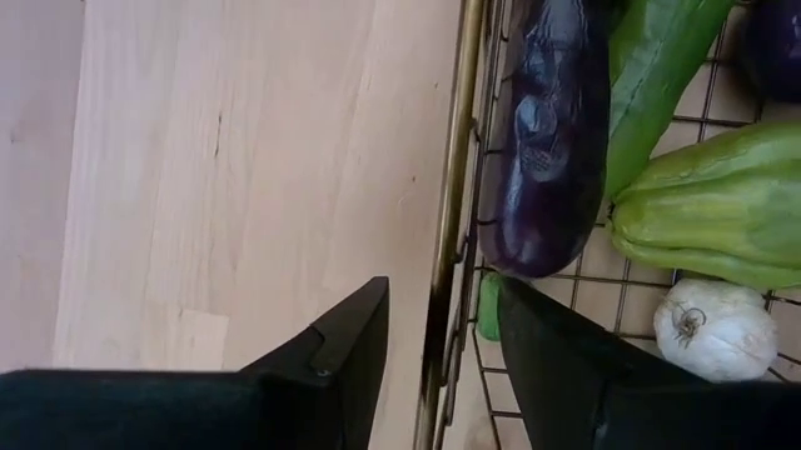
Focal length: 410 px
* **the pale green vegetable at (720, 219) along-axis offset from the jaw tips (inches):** 2.1
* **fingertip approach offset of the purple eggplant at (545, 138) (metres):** 0.045
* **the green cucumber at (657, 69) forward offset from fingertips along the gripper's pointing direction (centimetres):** 7.0
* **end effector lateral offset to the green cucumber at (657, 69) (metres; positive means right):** +0.087
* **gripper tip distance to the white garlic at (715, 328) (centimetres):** 14.2
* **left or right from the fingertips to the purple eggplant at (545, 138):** right
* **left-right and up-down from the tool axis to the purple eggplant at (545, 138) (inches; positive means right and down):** (+1.5, -1.5)
